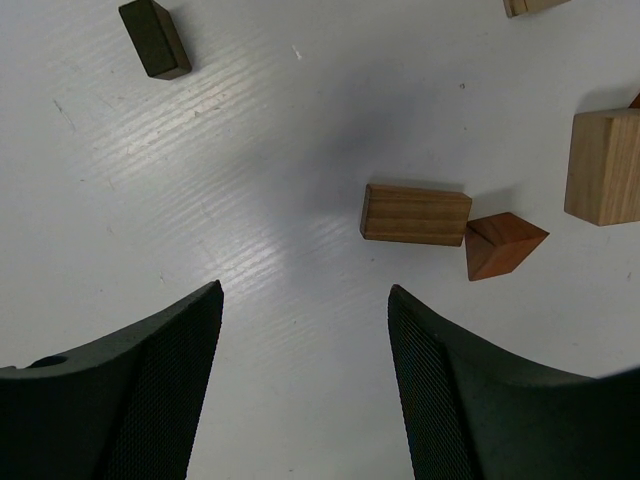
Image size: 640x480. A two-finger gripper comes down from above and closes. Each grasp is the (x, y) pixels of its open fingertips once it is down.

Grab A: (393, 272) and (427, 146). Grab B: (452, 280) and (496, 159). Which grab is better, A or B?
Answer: A

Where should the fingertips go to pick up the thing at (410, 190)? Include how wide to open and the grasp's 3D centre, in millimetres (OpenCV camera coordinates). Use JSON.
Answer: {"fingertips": [[403, 254], [420, 168]], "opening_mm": 53, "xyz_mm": [55, -17, 231]}

